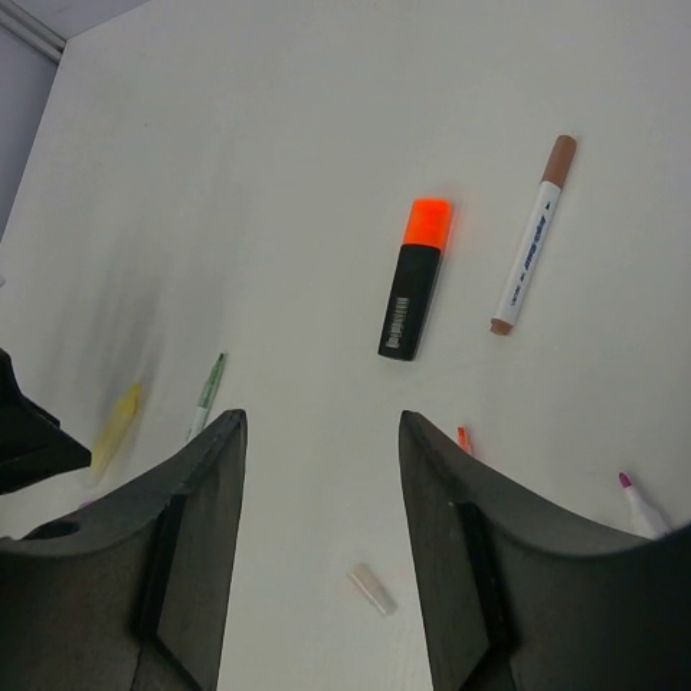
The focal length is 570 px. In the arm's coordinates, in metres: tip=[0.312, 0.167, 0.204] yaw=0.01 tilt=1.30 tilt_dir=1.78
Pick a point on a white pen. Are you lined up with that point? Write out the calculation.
White pen: pixel (563, 151)
Going straight down, the gripper lands at: (530, 494)
Error right in the image ≈ 0.048 m
Error up in the image ≈ 0.189 m
Image right, in the arm's axes = (cos(yaw), sin(yaw)) = (cos(0.01), sin(0.01)) = (1.000, 0.010)
Image up, in the arm's axes = (-sin(yaw), cos(yaw)) = (-0.010, 1.000)
Move = error right · image right + error up · image up = 0.048 · (1.000, 0.010) + 0.189 · (-0.010, 1.000) = (0.046, 0.189) m
Goal = tip + move = (0.312, 0.167) + (0.046, 0.189) = (0.358, 0.356) m
Length of the move = √(0.046² + 0.189²) = 0.195 m
Lined up (within 0.02 m)? 0.195 ≥ 0.02, so no
